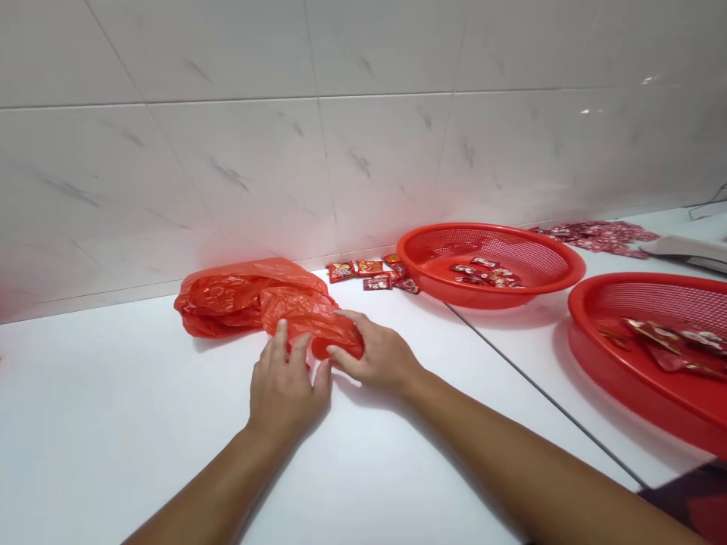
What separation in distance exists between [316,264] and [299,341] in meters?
0.361

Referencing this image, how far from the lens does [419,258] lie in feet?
1.979

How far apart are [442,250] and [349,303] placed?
1.198 feet

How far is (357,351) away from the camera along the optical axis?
0.342 meters

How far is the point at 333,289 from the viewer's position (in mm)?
588

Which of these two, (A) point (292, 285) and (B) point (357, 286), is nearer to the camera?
(A) point (292, 285)

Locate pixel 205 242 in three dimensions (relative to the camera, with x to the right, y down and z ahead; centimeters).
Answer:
(-35.8, -9.0, 52.3)

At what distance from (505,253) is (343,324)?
1.888ft

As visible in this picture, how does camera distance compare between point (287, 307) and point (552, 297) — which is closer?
point (287, 307)

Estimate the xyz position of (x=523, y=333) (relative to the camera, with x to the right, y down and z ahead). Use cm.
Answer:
(29.2, 14.7, 45.3)

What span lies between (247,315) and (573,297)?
1.829ft

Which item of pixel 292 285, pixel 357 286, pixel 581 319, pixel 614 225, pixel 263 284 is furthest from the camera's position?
pixel 614 225

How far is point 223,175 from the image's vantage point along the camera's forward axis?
0.429 metres

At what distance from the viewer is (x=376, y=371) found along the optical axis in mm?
288

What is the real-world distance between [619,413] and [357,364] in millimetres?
352

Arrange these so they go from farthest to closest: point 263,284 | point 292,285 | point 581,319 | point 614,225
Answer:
point 614,225, point 263,284, point 292,285, point 581,319

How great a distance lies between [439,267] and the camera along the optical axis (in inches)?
24.43

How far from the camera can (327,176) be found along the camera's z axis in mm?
482

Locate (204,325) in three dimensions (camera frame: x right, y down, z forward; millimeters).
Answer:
(-280, 124, 406)

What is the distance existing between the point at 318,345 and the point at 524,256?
0.618 metres

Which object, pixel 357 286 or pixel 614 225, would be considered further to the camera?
pixel 614 225

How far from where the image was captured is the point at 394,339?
0.329m

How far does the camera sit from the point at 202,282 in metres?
0.405
